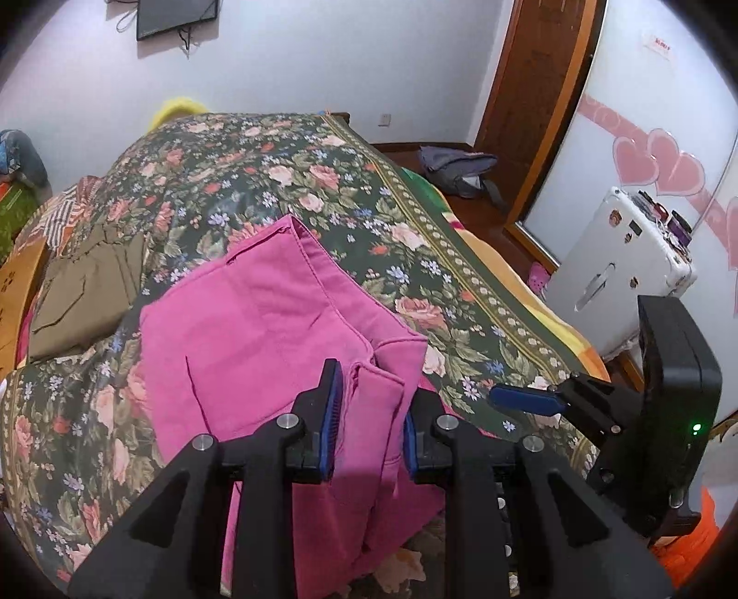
I want to know how far point [138, 303] is from the camera. Roughly is fine.
~232 mm
What is the distance between the camera and point [443, 317]? Roughly is fine.
~278 mm
Verify: point [574, 181] has smaller depth from the camera than point [433, 154].
yep
Could you estimate how far point [270, 93] is from the camera? Roughly is fine.
~1147 mm
